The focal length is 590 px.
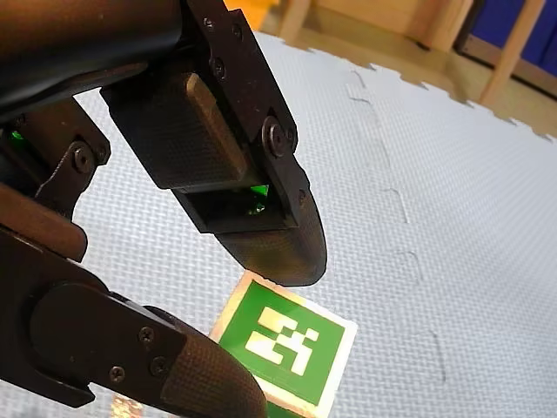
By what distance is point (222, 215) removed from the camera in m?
0.14

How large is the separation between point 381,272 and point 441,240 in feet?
0.20

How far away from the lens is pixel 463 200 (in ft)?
1.26

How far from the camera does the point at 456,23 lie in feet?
7.36

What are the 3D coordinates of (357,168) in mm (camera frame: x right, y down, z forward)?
(70, -42, 369)

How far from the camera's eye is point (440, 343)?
0.28 metres

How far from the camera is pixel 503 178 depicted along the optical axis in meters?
0.43

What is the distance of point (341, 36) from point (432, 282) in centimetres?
194.2

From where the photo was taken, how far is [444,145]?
1.420ft

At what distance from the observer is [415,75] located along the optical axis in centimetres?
204.3

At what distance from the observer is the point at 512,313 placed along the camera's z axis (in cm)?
31.4

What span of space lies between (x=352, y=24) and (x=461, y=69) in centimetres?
50.7

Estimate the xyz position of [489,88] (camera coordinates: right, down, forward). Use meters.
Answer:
(0.789, -0.473, 1.703)

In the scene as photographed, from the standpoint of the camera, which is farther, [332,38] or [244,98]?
[332,38]

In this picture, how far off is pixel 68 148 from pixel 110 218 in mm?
155

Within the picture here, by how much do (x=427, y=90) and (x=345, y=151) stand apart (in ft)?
0.58

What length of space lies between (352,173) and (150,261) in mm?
155

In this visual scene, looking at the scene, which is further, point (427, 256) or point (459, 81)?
point (459, 81)

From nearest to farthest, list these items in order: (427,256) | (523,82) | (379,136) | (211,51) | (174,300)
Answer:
(211,51), (174,300), (427,256), (379,136), (523,82)

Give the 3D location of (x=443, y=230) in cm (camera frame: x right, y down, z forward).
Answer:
(12.3, -0.3, 35.1)

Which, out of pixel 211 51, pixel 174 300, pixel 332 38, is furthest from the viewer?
pixel 332 38

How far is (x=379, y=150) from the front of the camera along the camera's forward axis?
0.40 metres

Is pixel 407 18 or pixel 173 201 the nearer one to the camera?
pixel 173 201
